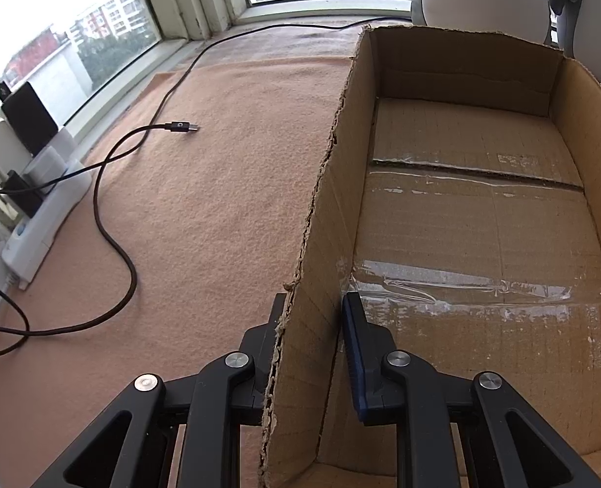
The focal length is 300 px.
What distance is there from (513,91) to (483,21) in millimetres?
122

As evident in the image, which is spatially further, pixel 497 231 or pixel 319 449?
pixel 497 231

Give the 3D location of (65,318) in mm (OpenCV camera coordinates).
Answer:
(-167, 56, 162)

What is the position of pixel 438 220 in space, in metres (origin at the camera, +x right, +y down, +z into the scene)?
(0.073, -0.012, 0.148)

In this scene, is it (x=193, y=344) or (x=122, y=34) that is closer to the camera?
(x=193, y=344)

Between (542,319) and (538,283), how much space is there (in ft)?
0.063

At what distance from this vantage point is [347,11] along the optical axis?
13.65 inches

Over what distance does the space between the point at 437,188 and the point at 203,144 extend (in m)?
0.178

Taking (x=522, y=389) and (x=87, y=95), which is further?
(x=87, y=95)

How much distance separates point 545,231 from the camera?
0.420ft

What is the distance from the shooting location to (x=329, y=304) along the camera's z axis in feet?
0.355

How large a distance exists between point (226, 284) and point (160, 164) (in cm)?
13.4

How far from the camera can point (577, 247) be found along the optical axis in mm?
117

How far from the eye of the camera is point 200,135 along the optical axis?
23.4 centimetres

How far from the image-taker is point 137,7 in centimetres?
30.9

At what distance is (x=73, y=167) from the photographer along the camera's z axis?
22.0 cm

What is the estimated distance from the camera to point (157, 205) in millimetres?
200

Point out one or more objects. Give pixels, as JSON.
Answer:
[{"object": "power strip", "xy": [42, 229]}]
